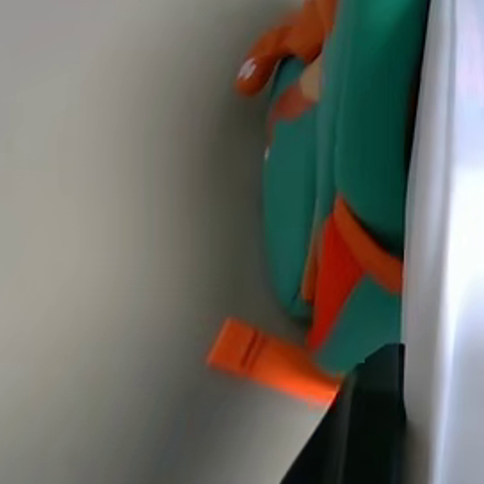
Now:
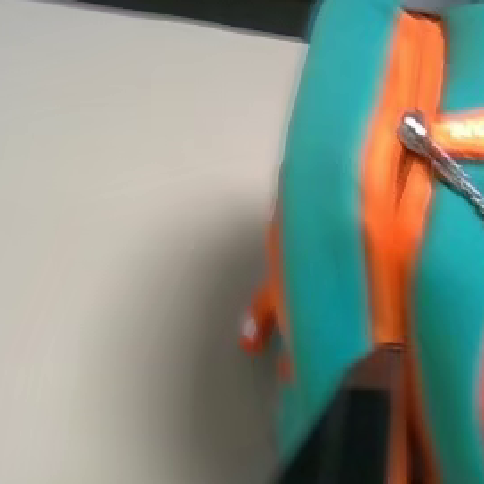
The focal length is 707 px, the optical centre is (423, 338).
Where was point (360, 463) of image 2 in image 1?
on the gripper
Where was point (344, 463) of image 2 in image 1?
on the gripper
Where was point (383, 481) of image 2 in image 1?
on the gripper
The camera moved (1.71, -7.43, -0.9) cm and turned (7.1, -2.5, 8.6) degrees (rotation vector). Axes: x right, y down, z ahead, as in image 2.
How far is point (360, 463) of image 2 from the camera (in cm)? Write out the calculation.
Match in image 1: it moves with the camera, so can't triangulate
Depth by eye ≈ 9.3 cm
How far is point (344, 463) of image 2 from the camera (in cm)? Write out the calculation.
Match in image 1: it moves with the camera, so can't triangulate
Depth by eye ≈ 9.3 cm
